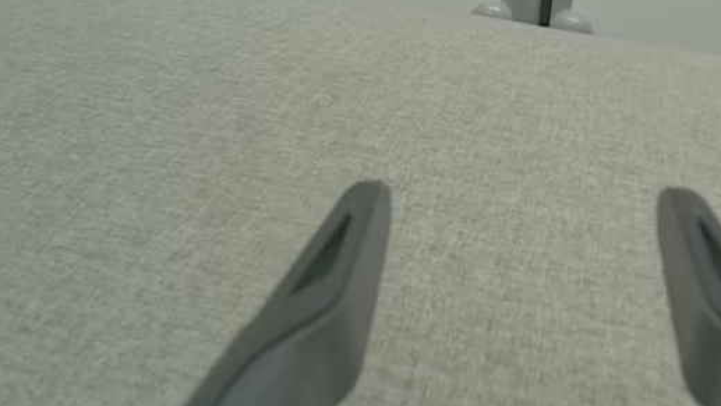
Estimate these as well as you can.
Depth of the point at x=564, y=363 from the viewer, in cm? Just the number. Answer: 14.3
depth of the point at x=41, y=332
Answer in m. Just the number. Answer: 0.163
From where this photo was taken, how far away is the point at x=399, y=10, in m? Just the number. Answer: 0.306
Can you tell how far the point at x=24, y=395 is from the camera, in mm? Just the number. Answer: 151
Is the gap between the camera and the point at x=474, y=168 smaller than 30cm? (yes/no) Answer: yes
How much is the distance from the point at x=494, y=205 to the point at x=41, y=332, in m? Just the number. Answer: 0.107
